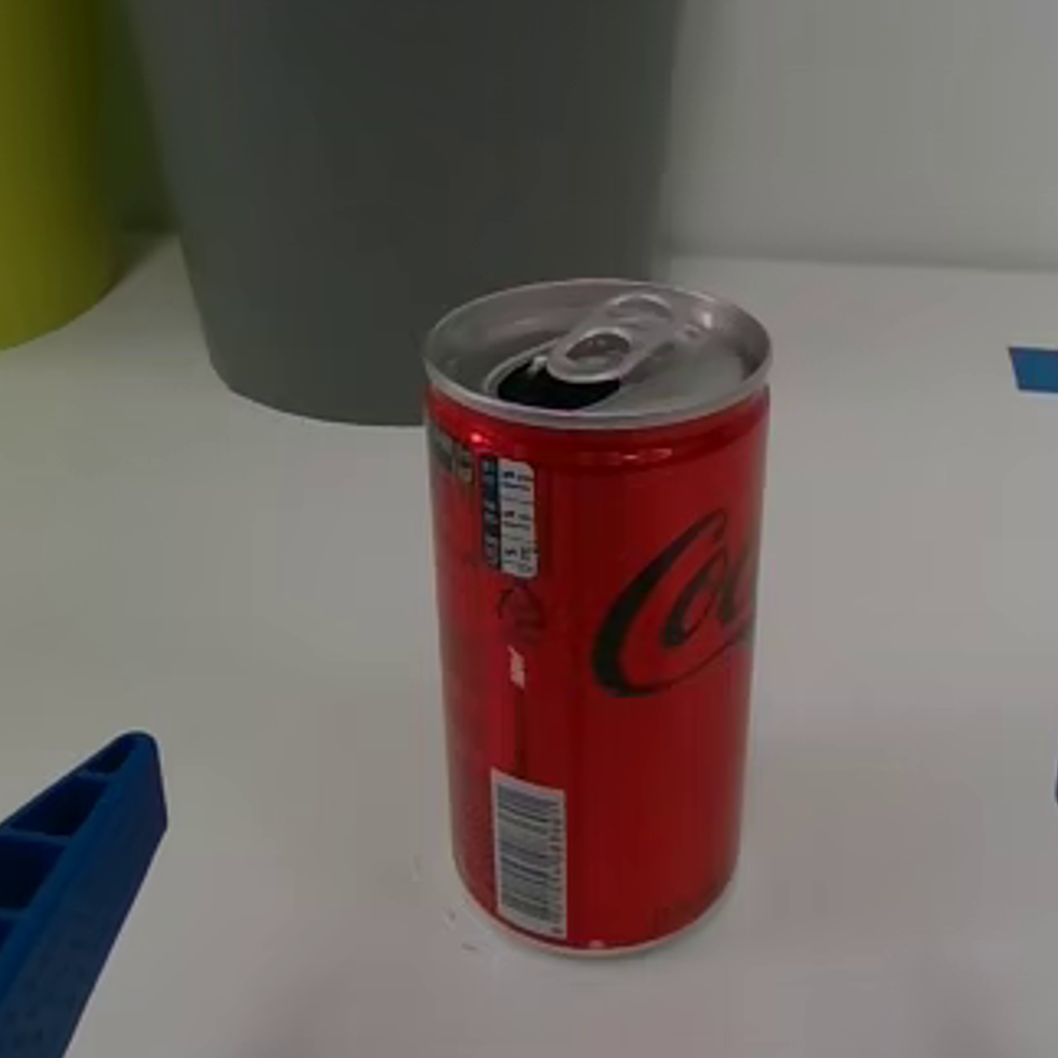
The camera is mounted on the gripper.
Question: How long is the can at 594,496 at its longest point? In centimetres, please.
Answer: 11.1 cm

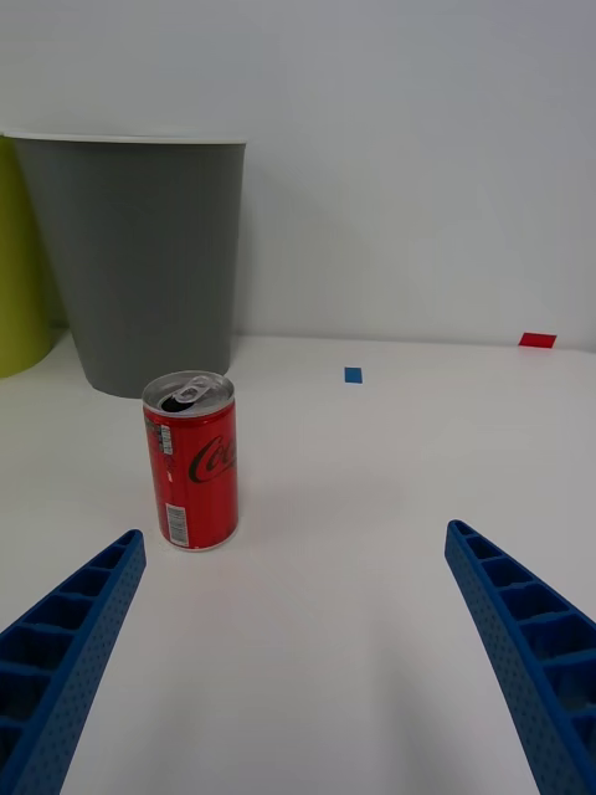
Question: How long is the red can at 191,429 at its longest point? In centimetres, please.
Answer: 11.1 cm

